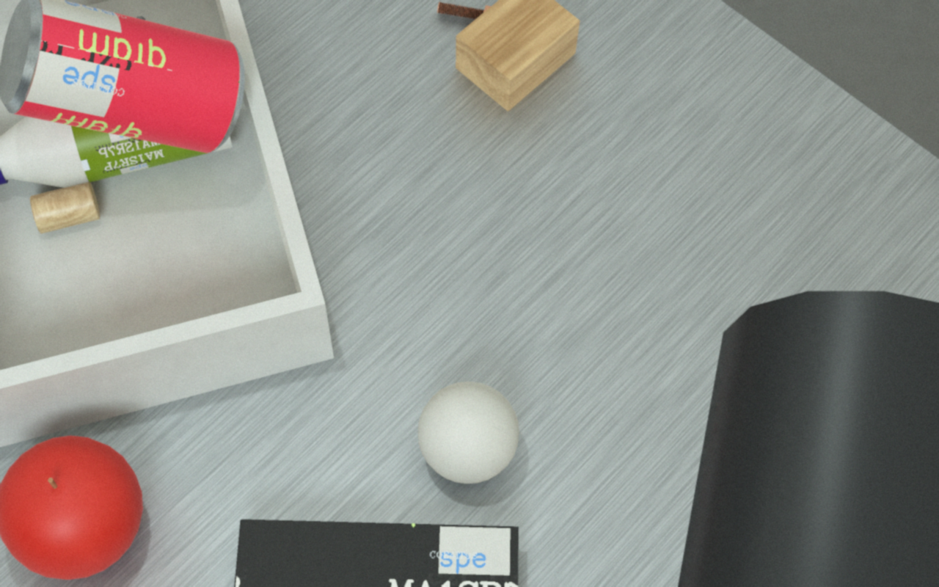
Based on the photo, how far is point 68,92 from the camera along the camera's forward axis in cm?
80.9

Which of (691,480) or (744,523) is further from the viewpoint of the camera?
(691,480)

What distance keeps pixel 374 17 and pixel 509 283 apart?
0.701 feet

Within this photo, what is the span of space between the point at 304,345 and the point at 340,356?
0.034 m

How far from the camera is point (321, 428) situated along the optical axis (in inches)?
34.51

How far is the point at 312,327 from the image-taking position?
851mm

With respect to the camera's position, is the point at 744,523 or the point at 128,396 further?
the point at 128,396

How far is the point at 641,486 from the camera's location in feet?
2.836

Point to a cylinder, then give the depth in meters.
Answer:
[64, 208], 0.909 meters

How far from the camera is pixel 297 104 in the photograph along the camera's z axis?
38.29 inches

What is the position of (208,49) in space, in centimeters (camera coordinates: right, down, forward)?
(-14.6, -13.7, 85.0)

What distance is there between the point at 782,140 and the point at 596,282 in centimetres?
16.0

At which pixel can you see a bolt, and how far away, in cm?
[460, 10], 99.6 cm

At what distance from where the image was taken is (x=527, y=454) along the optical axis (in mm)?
872

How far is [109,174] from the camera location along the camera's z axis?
920 mm

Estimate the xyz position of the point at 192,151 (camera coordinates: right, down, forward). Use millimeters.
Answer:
(-169, -86, 923)

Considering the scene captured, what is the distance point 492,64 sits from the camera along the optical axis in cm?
94.5

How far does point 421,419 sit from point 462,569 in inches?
3.38

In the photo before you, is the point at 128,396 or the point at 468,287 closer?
the point at 128,396
